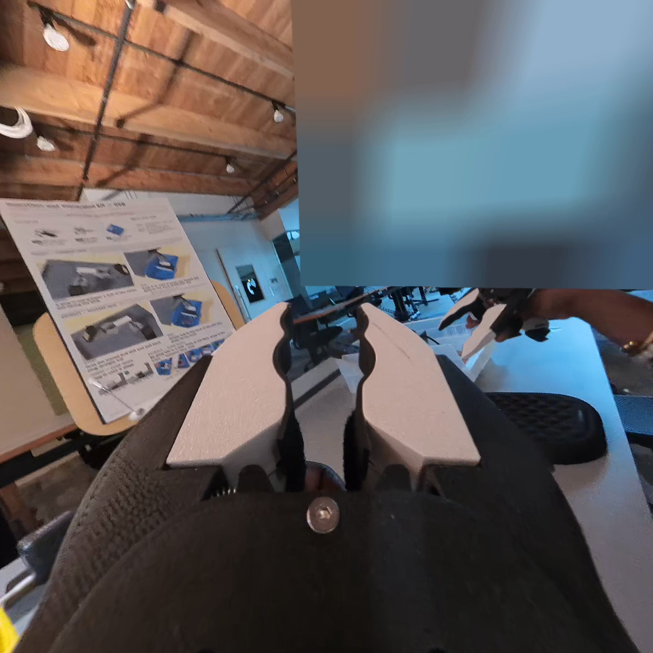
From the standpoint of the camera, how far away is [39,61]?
2.227 meters

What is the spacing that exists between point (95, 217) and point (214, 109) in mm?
3829

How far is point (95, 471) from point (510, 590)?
3.826 m

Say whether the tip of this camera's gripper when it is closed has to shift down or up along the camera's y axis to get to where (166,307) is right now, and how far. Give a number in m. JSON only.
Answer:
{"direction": "up", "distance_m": 0.029}

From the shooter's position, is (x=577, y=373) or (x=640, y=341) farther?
(x=577, y=373)

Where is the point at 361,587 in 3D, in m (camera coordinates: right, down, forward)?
(0.005, 0.039, 0.041)

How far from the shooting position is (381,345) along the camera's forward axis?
3.82 inches

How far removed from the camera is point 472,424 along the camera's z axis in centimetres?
7.0

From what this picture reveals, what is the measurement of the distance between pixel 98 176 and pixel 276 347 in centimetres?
491.7

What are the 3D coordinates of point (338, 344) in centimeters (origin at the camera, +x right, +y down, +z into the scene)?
(19.8, 29.5, 461.5)

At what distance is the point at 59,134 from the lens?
9.647 ft

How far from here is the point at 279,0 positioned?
239.9cm

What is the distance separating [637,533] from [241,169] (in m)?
5.814

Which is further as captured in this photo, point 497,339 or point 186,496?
point 497,339

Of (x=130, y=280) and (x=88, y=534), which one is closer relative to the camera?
(x=88, y=534)

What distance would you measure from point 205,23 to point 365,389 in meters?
3.269

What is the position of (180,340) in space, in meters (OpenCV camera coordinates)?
(-0.297, 0.028, 0.558)

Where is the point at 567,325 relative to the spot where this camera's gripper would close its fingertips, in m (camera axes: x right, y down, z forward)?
(0.543, 0.007, 0.474)

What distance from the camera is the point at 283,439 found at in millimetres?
71

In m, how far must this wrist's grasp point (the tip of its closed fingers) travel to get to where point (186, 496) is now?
0.102

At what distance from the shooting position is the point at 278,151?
4.230 meters

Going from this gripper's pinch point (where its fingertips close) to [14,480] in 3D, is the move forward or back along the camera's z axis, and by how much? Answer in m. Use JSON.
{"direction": "forward", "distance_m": 1.037}

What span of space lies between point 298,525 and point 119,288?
631 mm

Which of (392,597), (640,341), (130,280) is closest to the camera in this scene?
(392,597)

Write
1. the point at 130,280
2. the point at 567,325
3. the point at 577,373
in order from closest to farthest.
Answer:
1. the point at 577,373
2. the point at 130,280
3. the point at 567,325

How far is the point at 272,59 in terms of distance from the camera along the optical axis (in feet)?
8.726

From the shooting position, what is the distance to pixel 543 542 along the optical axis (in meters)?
0.049
